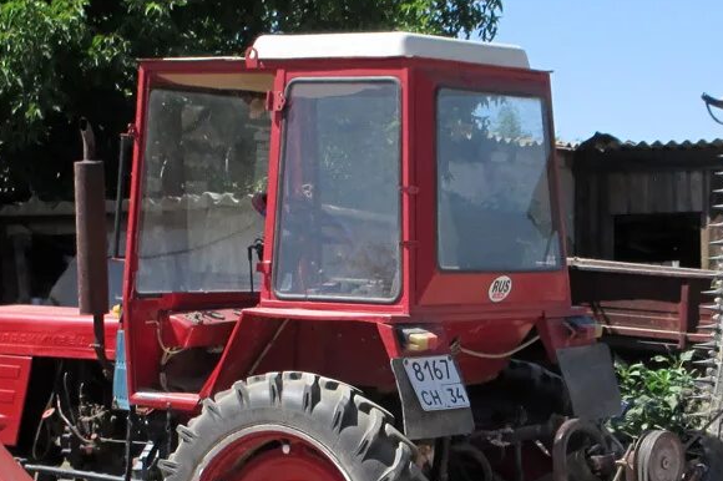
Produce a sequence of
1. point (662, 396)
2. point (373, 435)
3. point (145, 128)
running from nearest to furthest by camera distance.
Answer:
1. point (373, 435)
2. point (145, 128)
3. point (662, 396)

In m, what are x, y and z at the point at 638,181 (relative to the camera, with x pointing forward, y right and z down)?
(16.15, 2.81, -0.60)

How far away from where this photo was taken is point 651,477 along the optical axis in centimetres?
622

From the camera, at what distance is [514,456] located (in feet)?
22.5

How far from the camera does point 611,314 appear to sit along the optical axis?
40.8 feet

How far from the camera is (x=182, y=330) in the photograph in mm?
7018

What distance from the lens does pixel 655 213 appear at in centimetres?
1610

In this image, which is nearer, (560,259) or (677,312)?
(560,259)

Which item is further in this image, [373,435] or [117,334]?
[117,334]

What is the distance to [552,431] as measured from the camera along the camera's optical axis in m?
6.72

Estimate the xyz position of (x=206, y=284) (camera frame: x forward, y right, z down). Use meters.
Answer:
(7.38, -0.73, 0.21)

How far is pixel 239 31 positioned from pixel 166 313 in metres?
5.63

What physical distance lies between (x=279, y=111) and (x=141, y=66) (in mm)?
950

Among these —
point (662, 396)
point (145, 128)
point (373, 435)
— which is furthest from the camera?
point (662, 396)

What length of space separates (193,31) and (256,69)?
543 cm

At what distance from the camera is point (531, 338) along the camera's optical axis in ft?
23.0

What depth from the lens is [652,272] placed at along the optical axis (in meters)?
12.3

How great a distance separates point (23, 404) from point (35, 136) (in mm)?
3696

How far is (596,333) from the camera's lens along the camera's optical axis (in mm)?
7025

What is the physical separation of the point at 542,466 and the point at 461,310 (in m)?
0.90

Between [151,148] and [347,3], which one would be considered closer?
[151,148]

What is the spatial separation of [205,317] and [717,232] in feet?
30.6

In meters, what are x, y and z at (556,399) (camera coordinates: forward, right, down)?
(7.11, 0.88, 0.72)
